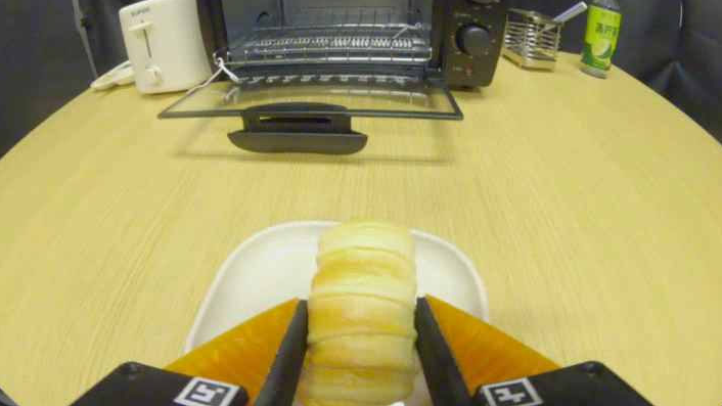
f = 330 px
Query: What's the camera depth reading for the white plate at pixel (261, 272) in centimeters? A rough figure will do. Leave out the unit.
Result: 18
Query: What's the distance to the toaster oven at pixel (351, 19) from the camera position in centimeters? A rough figure will do. Leave out the unit.
Result: 47
Query: How much distance separates the camera from the bread roll at pixel (364, 313) in centimeters? A rough figure will do. Leave out the unit.
Result: 12
